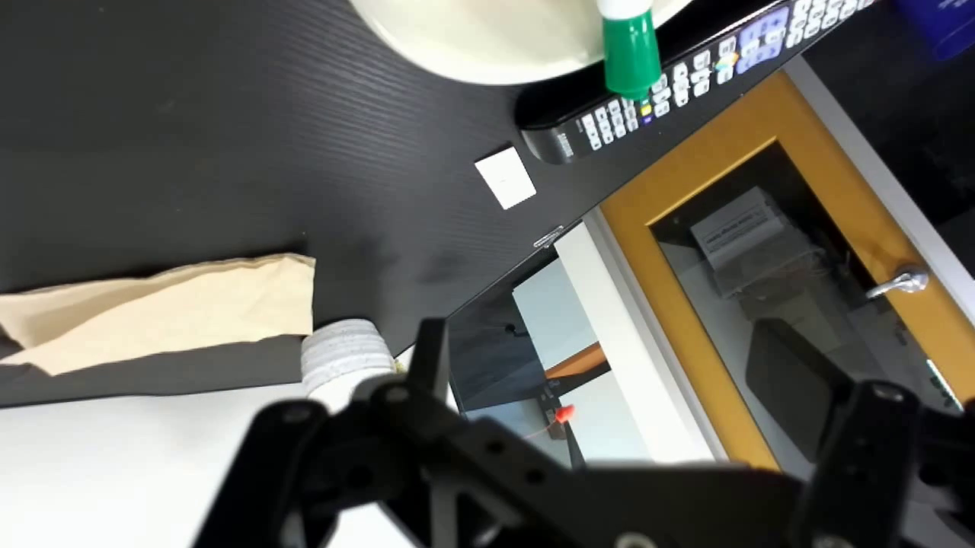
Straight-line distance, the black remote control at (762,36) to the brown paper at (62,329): 0.407 meters.
